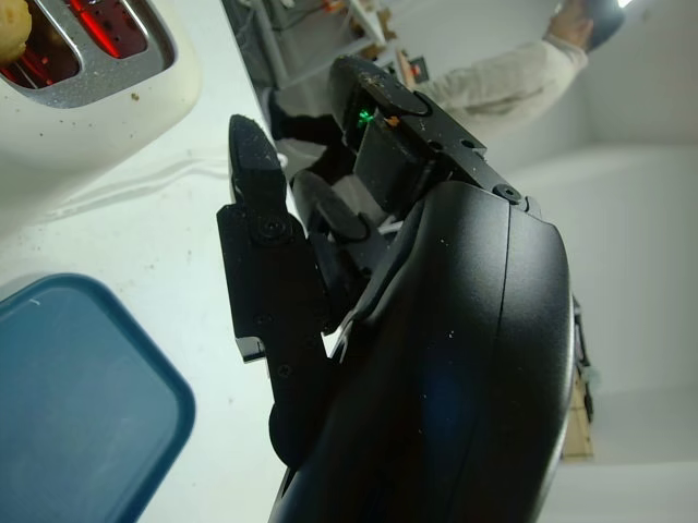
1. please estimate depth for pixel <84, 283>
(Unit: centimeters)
It's roughly 23.3 cm from the lens.
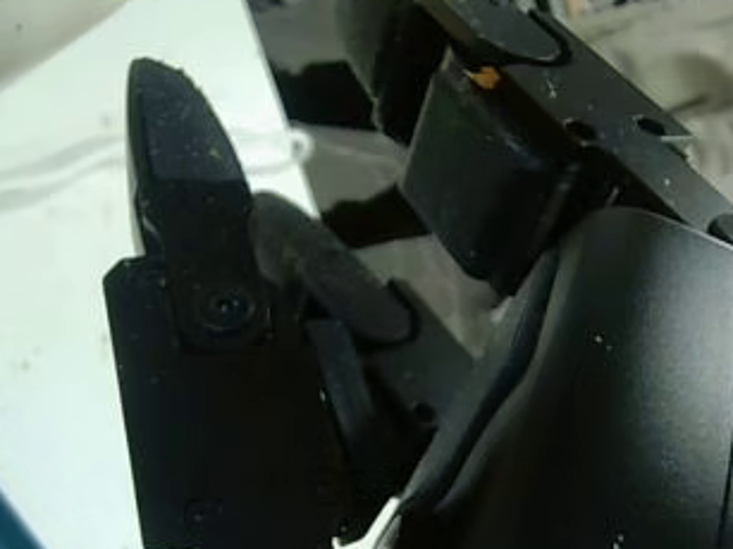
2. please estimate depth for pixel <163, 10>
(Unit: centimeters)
It's roughly 45.4 cm from the lens.
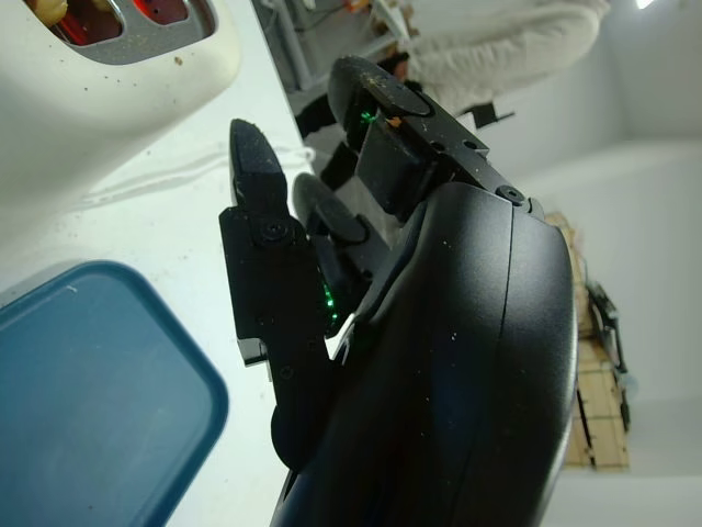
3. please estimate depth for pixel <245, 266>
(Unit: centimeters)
It's roughly 7.9 cm from the lens.
